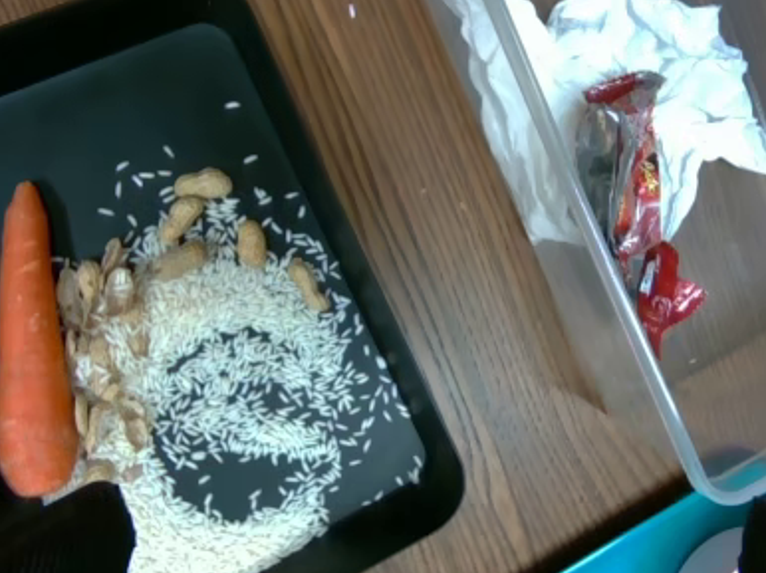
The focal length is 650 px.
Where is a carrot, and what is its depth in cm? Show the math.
Position in the image: (36, 439)
Edges: (10, 202), (42, 494)
Size in the image = √((42 - 10)² + (494 - 202)²) = 294 px
Real size ≈ 12.7 cm
Distance from the camera = focal length × real size / size in the image = 650 × 12.7 / 294 = 28.1 cm
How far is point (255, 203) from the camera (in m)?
0.31
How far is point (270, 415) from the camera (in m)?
0.32
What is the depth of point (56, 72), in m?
0.29
